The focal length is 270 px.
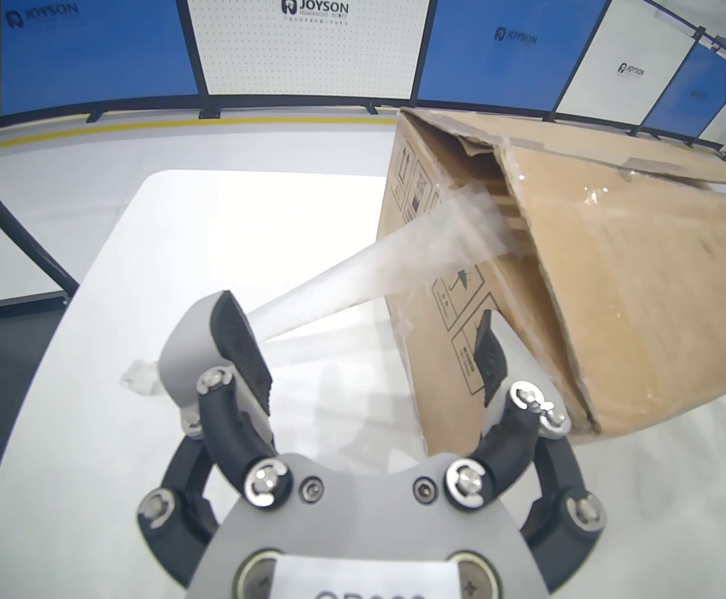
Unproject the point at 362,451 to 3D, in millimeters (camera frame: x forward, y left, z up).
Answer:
(212, 5, -120)

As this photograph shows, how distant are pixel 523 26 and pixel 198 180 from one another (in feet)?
8.805

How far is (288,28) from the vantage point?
155.5 centimetres

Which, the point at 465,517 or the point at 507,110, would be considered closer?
the point at 465,517

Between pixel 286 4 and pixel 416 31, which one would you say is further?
pixel 416 31

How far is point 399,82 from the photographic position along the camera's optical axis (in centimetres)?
197.0

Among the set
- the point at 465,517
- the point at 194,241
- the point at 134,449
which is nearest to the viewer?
the point at 465,517

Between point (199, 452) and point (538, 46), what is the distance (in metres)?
3.044

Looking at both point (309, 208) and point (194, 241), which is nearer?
point (194, 241)

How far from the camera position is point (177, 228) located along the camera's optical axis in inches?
12.88

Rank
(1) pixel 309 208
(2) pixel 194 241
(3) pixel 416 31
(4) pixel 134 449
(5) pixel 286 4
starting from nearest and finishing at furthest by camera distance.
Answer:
(4) pixel 134 449 < (2) pixel 194 241 < (1) pixel 309 208 < (5) pixel 286 4 < (3) pixel 416 31

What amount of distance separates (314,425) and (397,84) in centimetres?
247.7

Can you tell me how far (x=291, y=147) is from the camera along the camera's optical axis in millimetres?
1668

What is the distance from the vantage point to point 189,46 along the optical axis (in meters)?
1.488

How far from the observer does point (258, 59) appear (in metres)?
1.640

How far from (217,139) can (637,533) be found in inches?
86.84

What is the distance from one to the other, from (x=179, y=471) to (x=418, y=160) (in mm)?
187

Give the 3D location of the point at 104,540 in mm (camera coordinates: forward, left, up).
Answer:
(160, 178, -161)

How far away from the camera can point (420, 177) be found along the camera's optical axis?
17.6 cm

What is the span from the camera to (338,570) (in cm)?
4.7

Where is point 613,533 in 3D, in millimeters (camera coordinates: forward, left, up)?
(195, -199, -191)

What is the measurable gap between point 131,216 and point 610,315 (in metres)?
0.468

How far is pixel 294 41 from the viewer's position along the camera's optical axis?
1.619m
